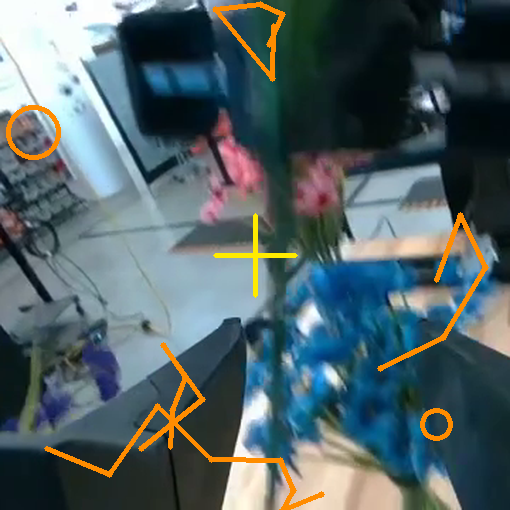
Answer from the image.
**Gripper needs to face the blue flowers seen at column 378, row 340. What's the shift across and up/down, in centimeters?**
4.2 centimeters right, 8.3 centimeters down.

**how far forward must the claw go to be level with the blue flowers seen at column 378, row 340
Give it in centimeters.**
About 14.3 centimeters.

